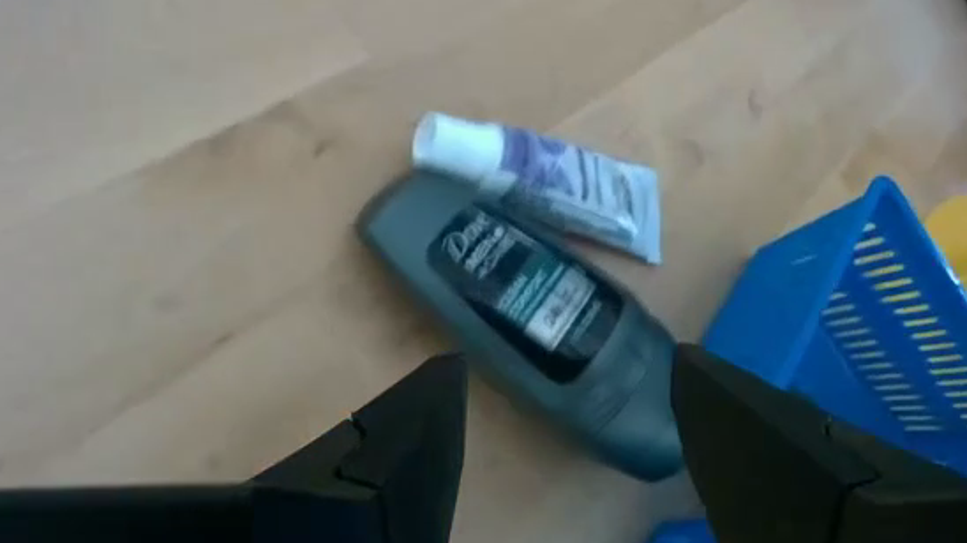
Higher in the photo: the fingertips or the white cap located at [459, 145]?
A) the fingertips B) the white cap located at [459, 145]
B
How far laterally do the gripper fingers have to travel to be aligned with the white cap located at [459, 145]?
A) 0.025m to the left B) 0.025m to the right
A
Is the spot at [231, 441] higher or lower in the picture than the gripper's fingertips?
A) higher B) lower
B
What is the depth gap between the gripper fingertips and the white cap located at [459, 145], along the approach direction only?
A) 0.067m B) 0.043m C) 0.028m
A
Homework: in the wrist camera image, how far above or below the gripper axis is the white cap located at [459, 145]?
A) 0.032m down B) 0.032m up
B
